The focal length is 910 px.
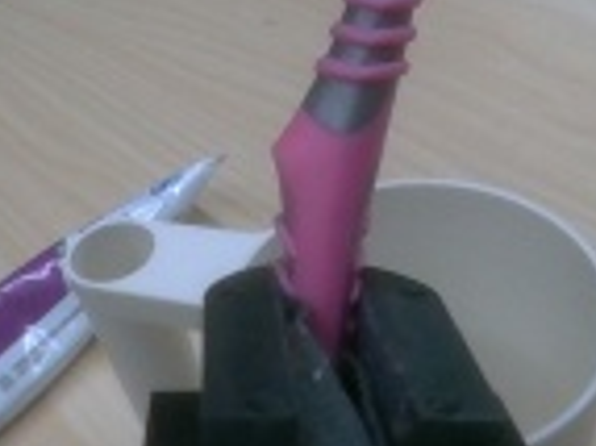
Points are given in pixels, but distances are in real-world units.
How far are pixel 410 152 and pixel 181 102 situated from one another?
112mm

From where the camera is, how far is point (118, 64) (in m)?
0.446

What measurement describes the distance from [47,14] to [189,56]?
102 mm

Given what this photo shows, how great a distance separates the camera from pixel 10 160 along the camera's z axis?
39.9 cm

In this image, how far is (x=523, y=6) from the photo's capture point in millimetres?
439

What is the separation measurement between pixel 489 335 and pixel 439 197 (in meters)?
0.037

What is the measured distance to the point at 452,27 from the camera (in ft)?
1.419

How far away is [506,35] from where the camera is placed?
421 millimetres

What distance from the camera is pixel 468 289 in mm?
217

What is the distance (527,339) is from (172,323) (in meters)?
0.081

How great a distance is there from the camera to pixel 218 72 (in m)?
0.428

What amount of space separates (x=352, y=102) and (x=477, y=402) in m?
0.032

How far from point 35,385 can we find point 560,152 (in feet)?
0.702

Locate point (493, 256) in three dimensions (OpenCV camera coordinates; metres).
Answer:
(0.044, 0.008, 0.209)

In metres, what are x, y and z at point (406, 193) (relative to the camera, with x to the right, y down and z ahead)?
(0.024, -0.006, 0.209)

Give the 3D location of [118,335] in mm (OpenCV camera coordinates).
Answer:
(-42, 26, 207)

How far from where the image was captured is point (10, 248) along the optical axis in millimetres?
354

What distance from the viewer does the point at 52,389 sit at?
0.979 ft
